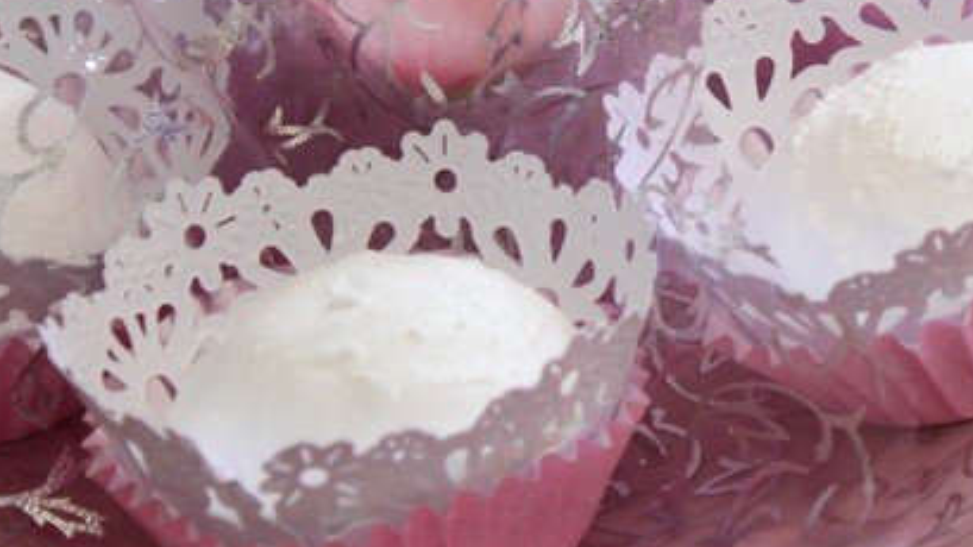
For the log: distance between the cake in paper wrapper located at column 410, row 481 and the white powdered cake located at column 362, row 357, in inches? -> About 0.8 inches
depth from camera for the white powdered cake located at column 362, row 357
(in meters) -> About 0.489 meters
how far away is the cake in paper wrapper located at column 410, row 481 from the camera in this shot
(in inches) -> About 18.8 inches
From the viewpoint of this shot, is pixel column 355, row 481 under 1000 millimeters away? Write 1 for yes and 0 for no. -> 1
